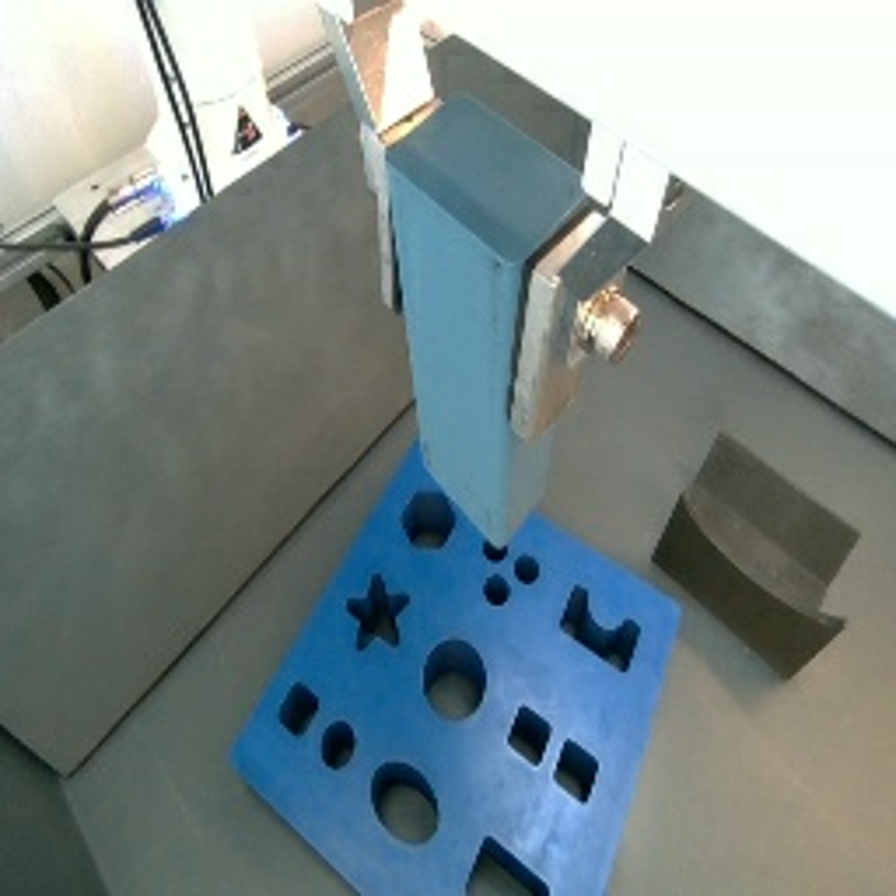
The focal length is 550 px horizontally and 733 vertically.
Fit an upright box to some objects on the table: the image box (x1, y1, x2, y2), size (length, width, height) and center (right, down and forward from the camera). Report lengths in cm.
dark gray curved block: [654, 434, 858, 676]; [11.8, 10.7, 6.4]; [24.8, 5.7, 44.0] cm

